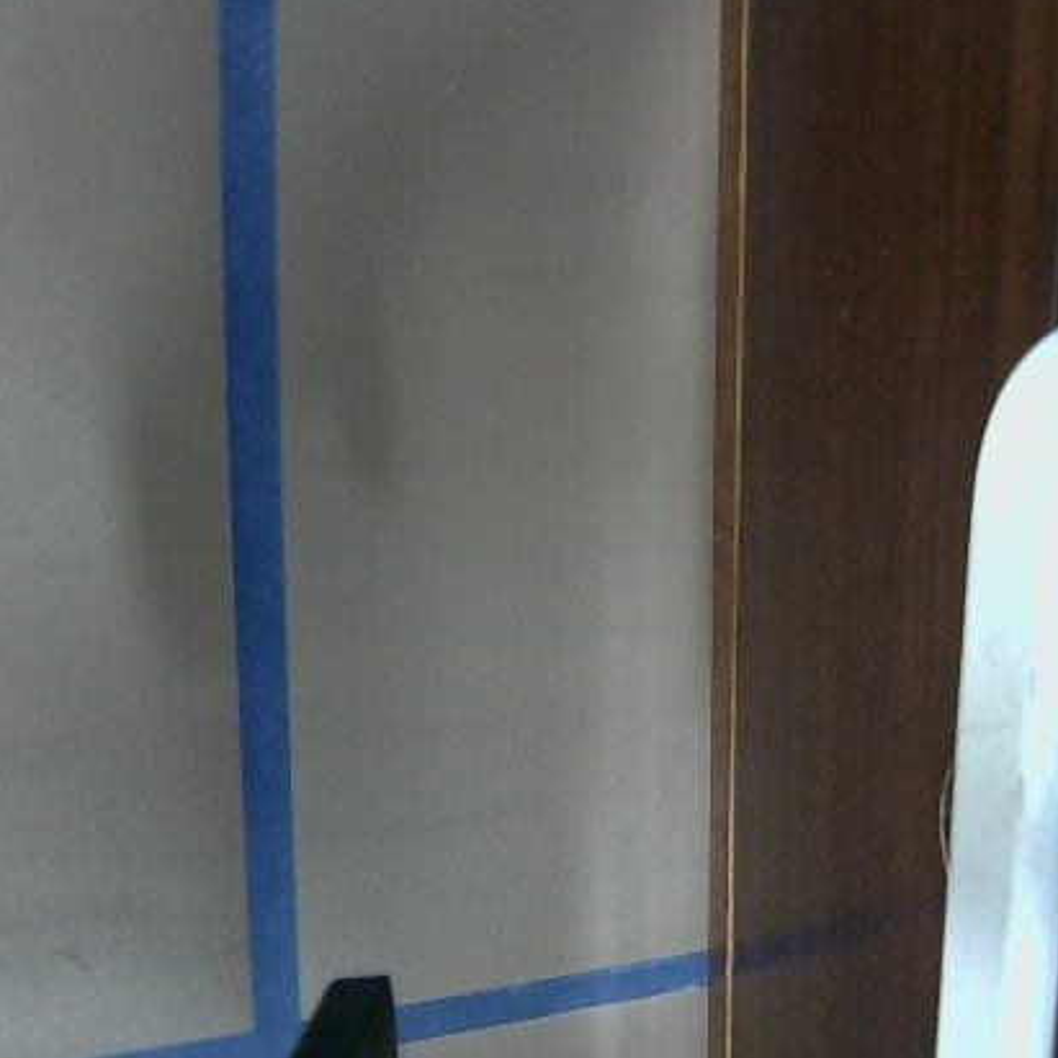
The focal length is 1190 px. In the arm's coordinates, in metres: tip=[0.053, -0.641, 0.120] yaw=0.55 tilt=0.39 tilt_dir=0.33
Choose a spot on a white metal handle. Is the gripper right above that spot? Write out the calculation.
White metal handle: pixel (1023, 719)
Where the gripper would land: (511, 722)
Offset right in the picture ≈ 0.015 m
Offset up in the picture ≈ 0.047 m
Picture right, in the arm's axes = (cos(yaw), sin(yaw)) = (cos(0.55), sin(0.55)) = (0.853, 0.523)
Picture up, in the arm's axes = (-sin(yaw), cos(yaw)) = (-0.523, 0.853)
Move = offset right × picture right + offset up × picture up = 0.015 × (0.853, 0.523) + 0.047 × (-0.523, 0.853) = (-0.012, 0.048) m
Target = tip + move = (0.053, -0.641) + (-0.012, 0.048) = (0.041, -0.593) m
Distance to move = √((-0.012)² + 0.048²) = 0.049 m
Lined up (within 0.02 m)? 0.049 ≥ 0.02, so no
